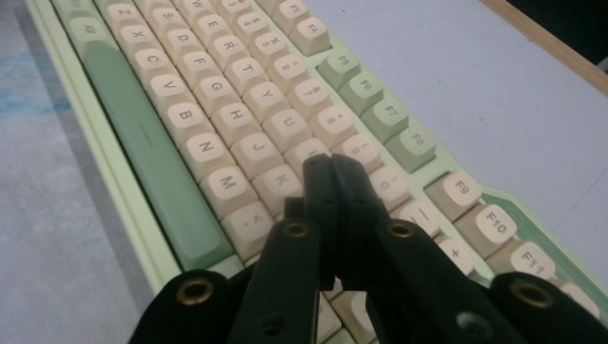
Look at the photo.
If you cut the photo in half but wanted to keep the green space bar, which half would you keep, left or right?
Left.

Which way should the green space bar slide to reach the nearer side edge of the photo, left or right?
Left.

